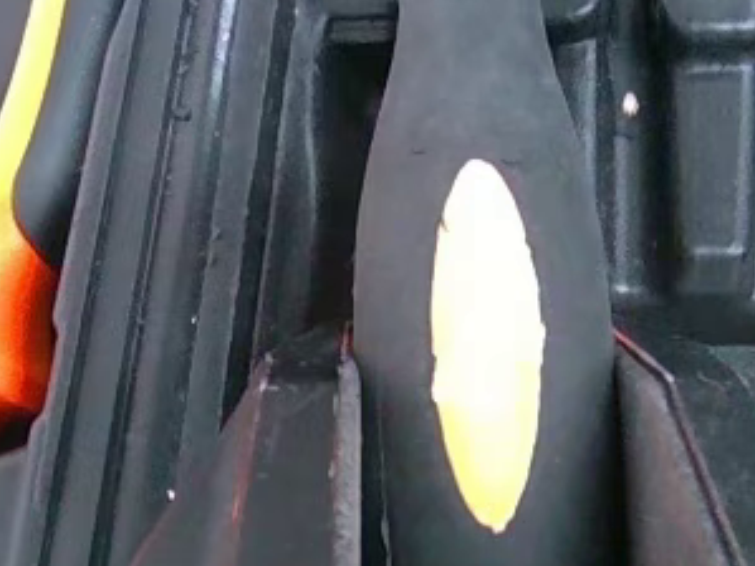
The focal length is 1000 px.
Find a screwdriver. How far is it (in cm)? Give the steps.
Location: (481, 264)
Edges: (360, 214), (595, 207)
Apparent size = sqrt((595 - 360)**2 + (214 - 207)**2) = 235 px
Actual size ~ 2.1 cm
Distance = focal length * actual size / apparent size = 1000 * 2.1 / 235 = 8.9 cm
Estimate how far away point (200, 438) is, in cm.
9.6
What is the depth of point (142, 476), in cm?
9.6
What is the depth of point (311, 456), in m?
0.07
